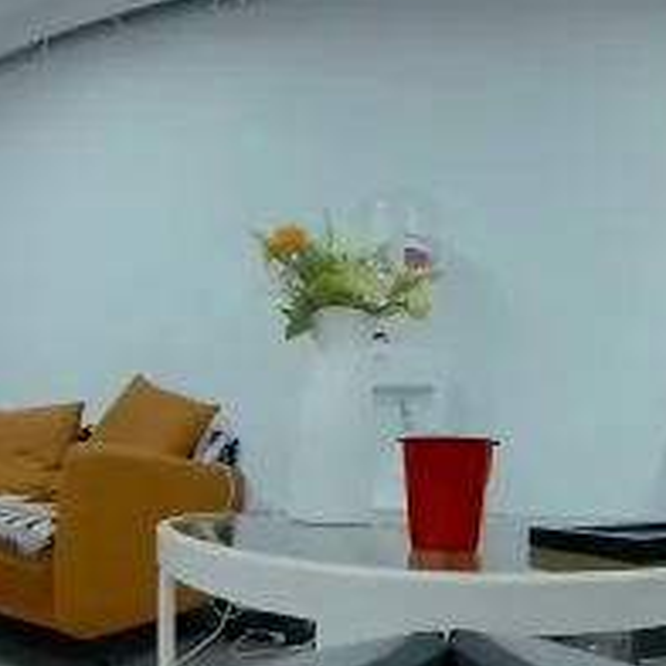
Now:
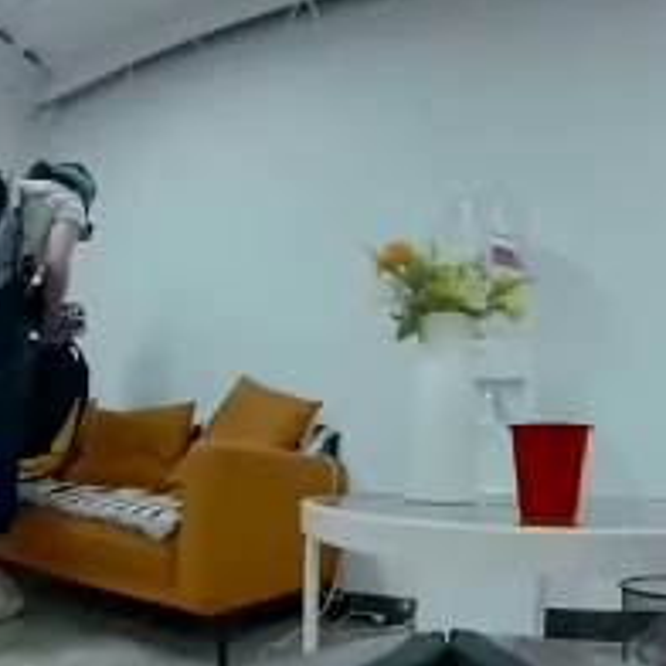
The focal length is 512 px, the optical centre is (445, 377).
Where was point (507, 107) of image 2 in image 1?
[430, 108]
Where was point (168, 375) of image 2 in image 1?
[57, 372]
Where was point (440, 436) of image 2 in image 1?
[330, 448]
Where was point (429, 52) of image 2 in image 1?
[354, 47]
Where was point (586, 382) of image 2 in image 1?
[489, 393]
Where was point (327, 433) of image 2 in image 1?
[225, 439]
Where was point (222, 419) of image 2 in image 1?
[113, 421]
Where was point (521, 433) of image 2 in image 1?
[413, 447]
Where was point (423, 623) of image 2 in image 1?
[321, 645]
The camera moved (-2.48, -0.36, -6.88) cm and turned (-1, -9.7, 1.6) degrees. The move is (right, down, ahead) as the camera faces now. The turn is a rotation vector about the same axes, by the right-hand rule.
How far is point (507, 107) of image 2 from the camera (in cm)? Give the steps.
Same point in image 1: (430, 108)
Lens distortion: too large to triangulate
Depth by eye ≈ 183.6 cm
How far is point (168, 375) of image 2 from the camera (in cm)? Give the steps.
Same point in image 1: (57, 372)
Lens distortion: too large to triangulate
Depth by eye ≈ 200.2 cm
